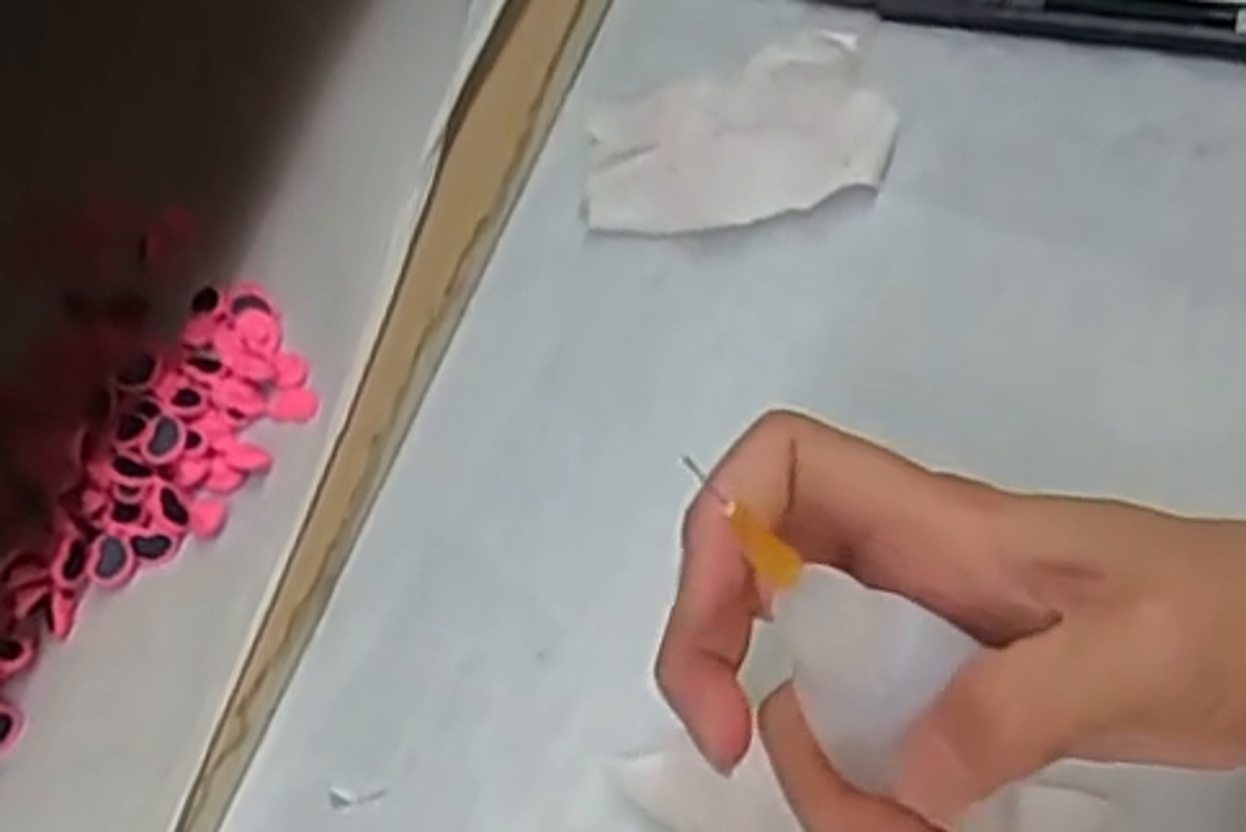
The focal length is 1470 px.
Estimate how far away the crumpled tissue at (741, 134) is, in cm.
39.4
